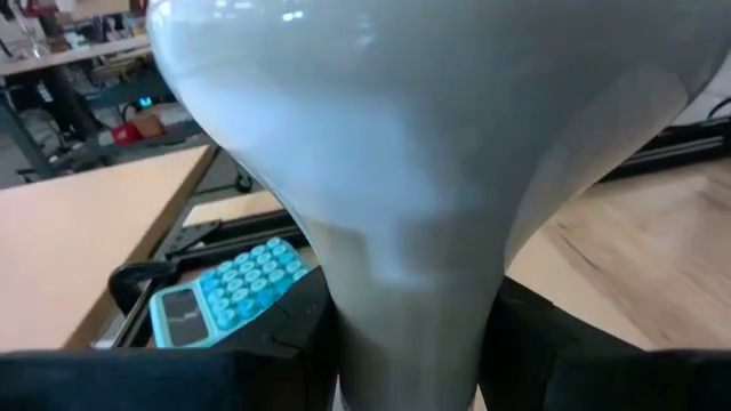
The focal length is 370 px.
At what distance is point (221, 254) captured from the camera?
0.441 meters

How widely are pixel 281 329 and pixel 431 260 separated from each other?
0.094 ft

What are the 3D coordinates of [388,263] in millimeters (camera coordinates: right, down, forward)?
(4, 10, 66)

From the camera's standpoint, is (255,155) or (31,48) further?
(31,48)

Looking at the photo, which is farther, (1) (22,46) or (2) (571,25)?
(1) (22,46)

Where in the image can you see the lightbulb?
(423,159)

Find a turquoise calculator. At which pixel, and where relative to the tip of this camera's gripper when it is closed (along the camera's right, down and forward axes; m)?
[223,295], offset (-0.152, 0.065, 0.251)

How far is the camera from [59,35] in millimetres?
2252

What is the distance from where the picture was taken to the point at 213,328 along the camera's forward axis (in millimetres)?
332

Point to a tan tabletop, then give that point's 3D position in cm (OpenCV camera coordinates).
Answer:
(80, 246), at (-42.8, 5.5, 54.3)

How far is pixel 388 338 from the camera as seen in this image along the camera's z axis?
73 millimetres

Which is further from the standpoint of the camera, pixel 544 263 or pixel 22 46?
pixel 22 46

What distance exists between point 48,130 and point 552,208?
348.0 cm

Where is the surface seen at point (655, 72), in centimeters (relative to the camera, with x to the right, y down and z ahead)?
(4.0, -1.9, 5.1)

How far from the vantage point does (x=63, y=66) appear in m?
2.449

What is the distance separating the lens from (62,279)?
0.475m

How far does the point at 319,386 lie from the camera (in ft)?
0.218

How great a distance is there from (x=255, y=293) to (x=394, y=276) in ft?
1.045

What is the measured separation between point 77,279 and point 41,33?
2653 mm

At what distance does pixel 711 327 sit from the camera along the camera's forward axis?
276 mm
